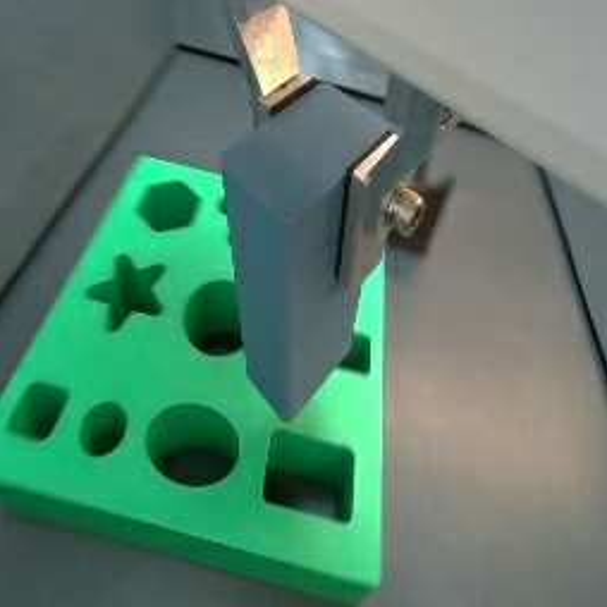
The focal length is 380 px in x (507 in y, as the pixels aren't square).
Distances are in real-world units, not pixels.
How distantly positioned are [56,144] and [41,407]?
278 mm

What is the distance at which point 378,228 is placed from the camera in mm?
113

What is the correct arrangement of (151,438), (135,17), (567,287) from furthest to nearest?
(135,17), (567,287), (151,438)

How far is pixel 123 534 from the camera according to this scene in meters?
0.218

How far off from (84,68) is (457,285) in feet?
1.700

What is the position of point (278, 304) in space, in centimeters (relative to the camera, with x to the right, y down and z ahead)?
(-0.8, 0.0, 12.5)

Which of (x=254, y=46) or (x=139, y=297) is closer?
(x=254, y=46)

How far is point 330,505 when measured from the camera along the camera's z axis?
26.0cm

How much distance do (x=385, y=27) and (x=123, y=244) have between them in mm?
269

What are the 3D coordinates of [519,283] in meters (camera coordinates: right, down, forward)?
(0.230, -0.016, 0.400)

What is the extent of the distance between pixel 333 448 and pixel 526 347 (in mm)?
232

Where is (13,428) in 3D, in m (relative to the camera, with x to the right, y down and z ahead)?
(-0.170, 0.055, 0.214)

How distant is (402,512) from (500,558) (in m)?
0.070

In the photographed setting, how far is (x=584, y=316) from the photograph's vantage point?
1.271 ft

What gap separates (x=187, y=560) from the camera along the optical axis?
0.229 m

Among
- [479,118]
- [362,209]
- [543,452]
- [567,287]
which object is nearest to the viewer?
[479,118]

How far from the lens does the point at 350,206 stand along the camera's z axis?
113 millimetres

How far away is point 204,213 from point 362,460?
197 millimetres

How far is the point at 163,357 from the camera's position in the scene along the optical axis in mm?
244

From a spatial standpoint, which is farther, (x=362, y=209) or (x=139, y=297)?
(x=139, y=297)

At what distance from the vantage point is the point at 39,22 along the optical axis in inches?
21.22

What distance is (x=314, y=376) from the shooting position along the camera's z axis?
0.164m
